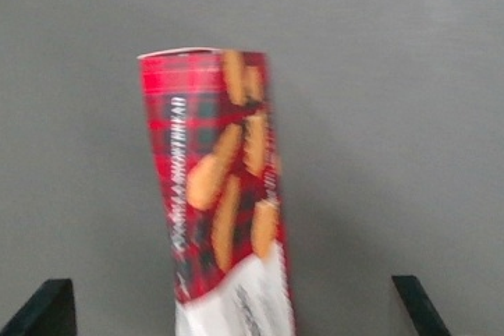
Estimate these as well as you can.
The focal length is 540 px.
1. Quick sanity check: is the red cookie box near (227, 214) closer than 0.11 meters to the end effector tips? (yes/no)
No.
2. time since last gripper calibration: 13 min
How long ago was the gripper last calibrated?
13 minutes ago
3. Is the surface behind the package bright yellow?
No, the surface is plain grey.
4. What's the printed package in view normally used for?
Holding packaged snacks
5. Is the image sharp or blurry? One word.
Blurry
